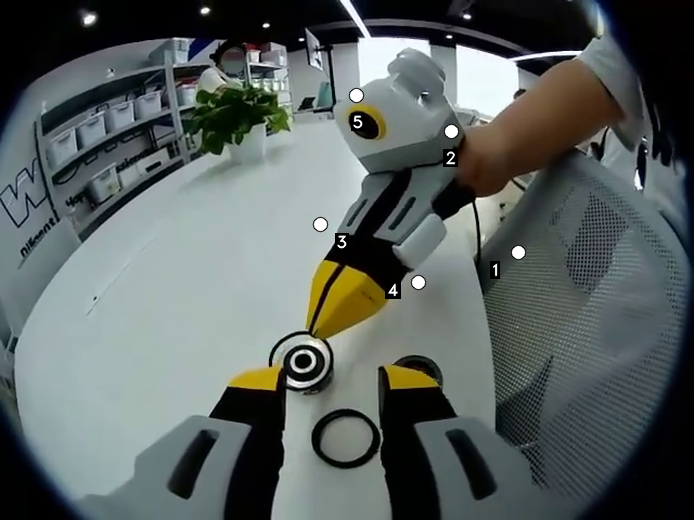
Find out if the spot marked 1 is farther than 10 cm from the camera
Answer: Yes
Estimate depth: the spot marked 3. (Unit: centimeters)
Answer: 33.3 cm
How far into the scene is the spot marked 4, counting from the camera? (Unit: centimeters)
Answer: 23.8 cm
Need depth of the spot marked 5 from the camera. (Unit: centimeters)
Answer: 11.6 cm
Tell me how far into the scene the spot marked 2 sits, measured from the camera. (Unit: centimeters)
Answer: 11.7 cm
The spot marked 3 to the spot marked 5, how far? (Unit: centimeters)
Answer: 22.6 cm
